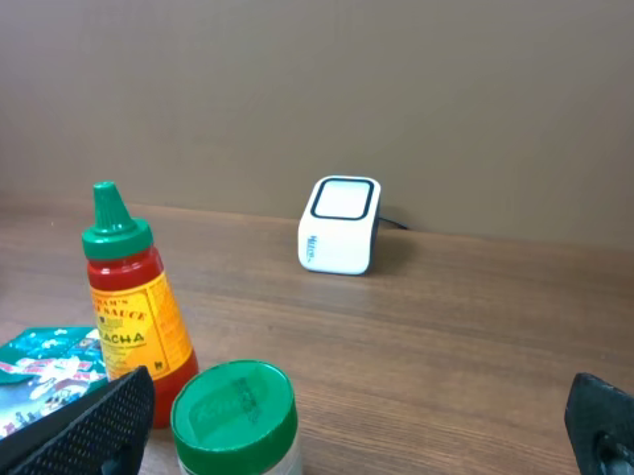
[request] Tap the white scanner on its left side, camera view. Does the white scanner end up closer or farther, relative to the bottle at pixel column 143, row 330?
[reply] farther
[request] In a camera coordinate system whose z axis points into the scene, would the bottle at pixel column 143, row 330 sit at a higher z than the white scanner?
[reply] no
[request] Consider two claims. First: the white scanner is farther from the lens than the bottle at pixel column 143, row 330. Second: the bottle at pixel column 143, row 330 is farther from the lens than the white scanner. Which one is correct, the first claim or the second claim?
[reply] the first claim
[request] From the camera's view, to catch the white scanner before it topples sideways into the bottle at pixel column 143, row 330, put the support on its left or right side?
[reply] left
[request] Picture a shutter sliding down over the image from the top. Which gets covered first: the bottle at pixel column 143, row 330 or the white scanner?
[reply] the white scanner
